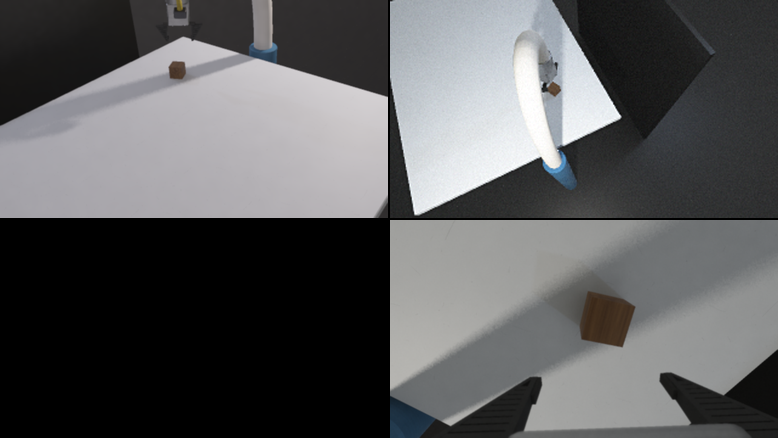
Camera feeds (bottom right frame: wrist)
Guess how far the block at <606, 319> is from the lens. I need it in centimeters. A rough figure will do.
Around 17 centimeters.
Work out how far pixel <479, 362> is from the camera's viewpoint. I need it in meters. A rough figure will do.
Around 0.22 meters.
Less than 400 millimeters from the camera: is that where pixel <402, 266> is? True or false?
True.
